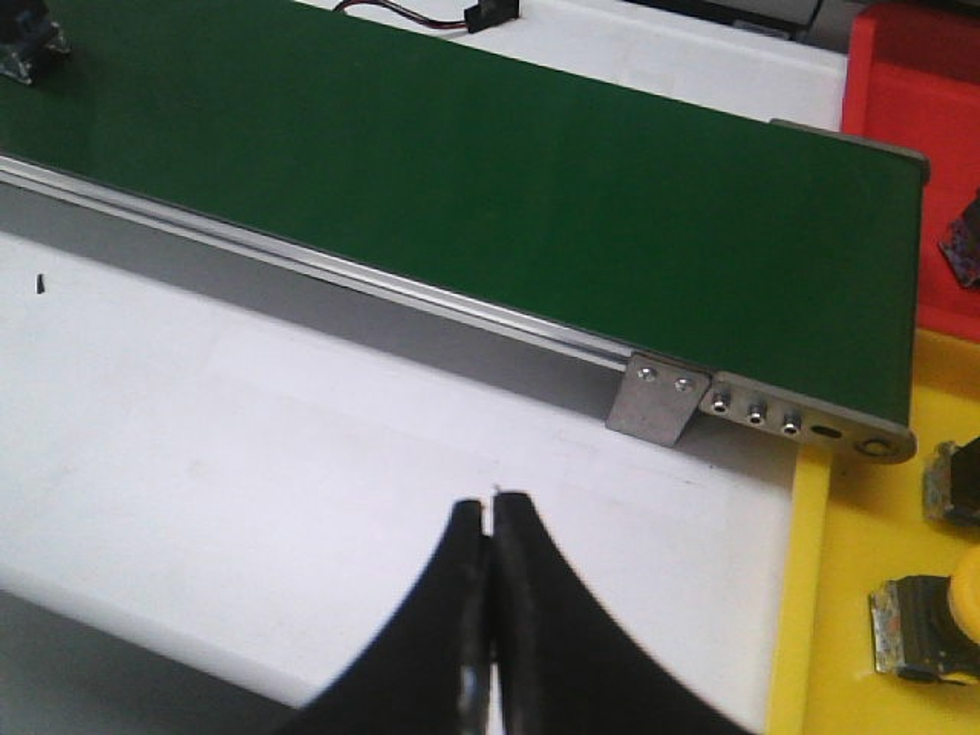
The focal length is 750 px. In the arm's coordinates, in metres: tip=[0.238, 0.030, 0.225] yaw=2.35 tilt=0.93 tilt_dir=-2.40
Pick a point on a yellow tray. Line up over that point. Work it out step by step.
Yellow tray: pixel (862, 535)
Where the gripper would land: (478, 730)
Offset right in the image: about 0.173 m
Offset up in the image: about 0.078 m
Image right, in the arm's axes = (cos(yaw), sin(yaw)) = (cos(2.35), sin(2.35)) = (-0.703, 0.711)
Image up, in the arm's axes = (-sin(yaw), cos(yaw)) = (-0.711, -0.703)
Move = offset right * image right + offset up * image up = 0.173 * (-0.703, 0.711) + 0.078 * (-0.711, -0.703) = (-0.177, 0.068) m
New position = tip + move = (0.238, 0.030) + (-0.177, 0.068) = (0.061, 0.098) m
Length of the move = sqrt((-0.177)^2 + 0.068^2) = 0.190 m
Lined up already (within 0.02 m)? 0.190 >= 0.02, so no
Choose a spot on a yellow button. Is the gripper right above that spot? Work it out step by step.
Yellow button: pixel (965, 582)
Where the gripper would land: (478, 730)
Offset right in the image: about 0.163 m
Offset up in the image: about 0.036 m
Image right, in the arm's axes = (cos(yaw), sin(yaw)) = (cos(2.35), sin(2.35)) = (-0.703, 0.711)
Image up, in the arm's axes = (-sin(yaw), cos(yaw)) = (-0.711, -0.703)
Move = offset right * image right + offset up * image up = 0.163 * (-0.703, 0.711) + 0.036 * (-0.711, -0.703) = (-0.140, 0.091) m
New position = tip + move = (0.238, 0.030) + (-0.140, 0.091) = (0.098, 0.121) m
Length of the move = sqrt((-0.140)^2 + 0.091^2) = 0.167 m
Lined up (within 0.02 m)? 0.167 >= 0.02, so no
